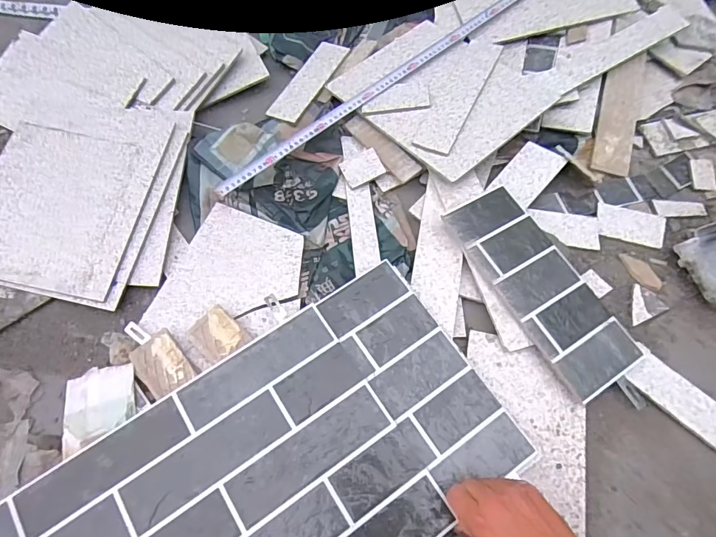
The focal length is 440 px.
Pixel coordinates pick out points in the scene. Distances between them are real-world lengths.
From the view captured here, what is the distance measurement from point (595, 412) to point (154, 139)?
2.474 feet

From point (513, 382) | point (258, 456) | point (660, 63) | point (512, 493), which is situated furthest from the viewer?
point (660, 63)

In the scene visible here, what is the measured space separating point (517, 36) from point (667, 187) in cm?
35.6

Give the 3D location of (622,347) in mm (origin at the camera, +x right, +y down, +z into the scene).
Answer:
(350, 105, 592)

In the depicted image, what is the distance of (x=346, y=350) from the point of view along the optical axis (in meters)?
0.56

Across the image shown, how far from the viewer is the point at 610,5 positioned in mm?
773

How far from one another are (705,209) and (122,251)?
0.88 m

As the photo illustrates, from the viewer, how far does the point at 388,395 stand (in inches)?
21.29

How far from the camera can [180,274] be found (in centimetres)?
63.1

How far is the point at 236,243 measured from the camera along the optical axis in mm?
655

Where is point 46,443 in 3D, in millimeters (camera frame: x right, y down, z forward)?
(-400, 224, 542)

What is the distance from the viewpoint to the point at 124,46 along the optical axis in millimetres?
775

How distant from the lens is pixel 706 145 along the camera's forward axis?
0.73m

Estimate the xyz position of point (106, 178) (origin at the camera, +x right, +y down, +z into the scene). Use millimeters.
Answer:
(-390, -139, 660)

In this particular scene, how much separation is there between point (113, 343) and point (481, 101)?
0.67 metres

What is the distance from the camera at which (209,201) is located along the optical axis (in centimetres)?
68.1

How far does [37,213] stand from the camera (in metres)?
0.65

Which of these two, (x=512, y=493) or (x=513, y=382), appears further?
(x=513, y=382)

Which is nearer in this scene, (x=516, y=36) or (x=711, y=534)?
(x=711, y=534)

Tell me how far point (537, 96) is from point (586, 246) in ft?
0.81

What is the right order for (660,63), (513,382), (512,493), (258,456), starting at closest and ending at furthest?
(512,493), (258,456), (513,382), (660,63)

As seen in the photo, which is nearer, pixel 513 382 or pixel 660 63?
pixel 513 382

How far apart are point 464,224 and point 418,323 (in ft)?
0.52
